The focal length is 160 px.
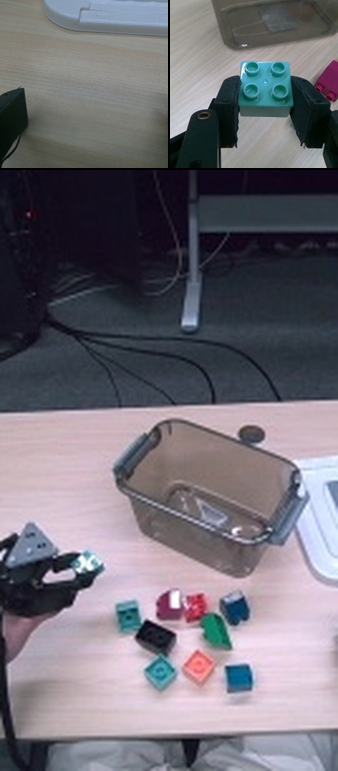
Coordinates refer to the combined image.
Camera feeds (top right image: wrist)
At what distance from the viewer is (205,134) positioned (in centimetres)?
6.0

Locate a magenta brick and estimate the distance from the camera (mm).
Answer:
(335, 79), 192 mm

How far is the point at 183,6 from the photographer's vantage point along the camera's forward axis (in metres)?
0.322

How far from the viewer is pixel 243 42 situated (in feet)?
0.772

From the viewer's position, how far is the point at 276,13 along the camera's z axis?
20.3 centimetres

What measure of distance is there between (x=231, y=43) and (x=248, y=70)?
5.25 inches

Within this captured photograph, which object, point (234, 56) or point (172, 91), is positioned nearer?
point (172, 91)

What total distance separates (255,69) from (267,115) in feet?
0.111

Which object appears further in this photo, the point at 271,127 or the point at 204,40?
the point at 204,40

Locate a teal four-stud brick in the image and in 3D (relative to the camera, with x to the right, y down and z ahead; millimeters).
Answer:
(264, 90), at (7, 4, 100)

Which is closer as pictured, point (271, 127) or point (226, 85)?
point (226, 85)

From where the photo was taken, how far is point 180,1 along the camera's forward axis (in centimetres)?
33.3

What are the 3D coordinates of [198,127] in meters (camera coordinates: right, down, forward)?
(-0.022, 0.017, 0.063)

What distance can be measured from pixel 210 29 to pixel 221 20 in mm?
89

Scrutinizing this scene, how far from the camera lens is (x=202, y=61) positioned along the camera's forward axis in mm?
240

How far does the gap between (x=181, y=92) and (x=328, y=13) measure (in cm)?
22.5

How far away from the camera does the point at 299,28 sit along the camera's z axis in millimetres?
237

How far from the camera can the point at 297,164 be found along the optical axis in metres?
0.164

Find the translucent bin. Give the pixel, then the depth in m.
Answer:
(279, 17), 0.210 m

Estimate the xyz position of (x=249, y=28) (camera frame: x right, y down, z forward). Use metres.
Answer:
(-0.007, -0.074, 0.214)
